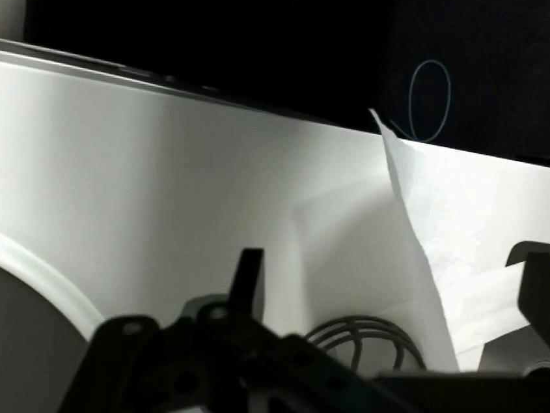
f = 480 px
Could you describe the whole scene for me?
A pale surface runs across the view, with a very dark area above it and a thin white sheet-like piece standing up on the right. Dark gripper parts reach in from the bottom, near some coiled dark cord. Part of a round shape with a pale rim shows at the lower left.
Would you say the spot at pixel 414,137 or the point at 426,313 is farther from the camera? Reply in plain English.
Comparing the point at 426,313 and the spot at pixel 414,137, the more distant object is the spot at pixel 414,137.
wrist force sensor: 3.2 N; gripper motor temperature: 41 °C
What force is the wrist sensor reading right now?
The wrist force sensor reads 3.2 N.
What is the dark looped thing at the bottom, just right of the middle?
A coiled cable or cord
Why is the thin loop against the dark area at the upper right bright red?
It isn't red; the thin loop looks pale bluish.
